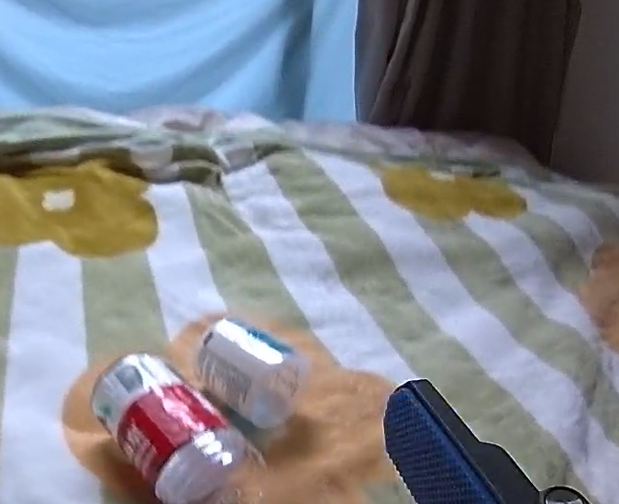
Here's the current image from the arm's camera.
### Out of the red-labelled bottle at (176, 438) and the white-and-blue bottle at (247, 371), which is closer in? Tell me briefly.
Going with the red-labelled bottle.

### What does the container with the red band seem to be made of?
It seems to be made of clear plastic.

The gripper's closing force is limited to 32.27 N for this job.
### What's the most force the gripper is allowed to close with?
The gripper's closing force is limited to 32.27 N.

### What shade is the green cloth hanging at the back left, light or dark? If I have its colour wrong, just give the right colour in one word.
Blue

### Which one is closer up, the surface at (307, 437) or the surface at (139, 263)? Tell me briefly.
The surface at (307, 437) sits closer.

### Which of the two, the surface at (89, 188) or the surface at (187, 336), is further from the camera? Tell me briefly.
The more distant is the surface at (89, 188).

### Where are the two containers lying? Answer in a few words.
On a patterned bedspread

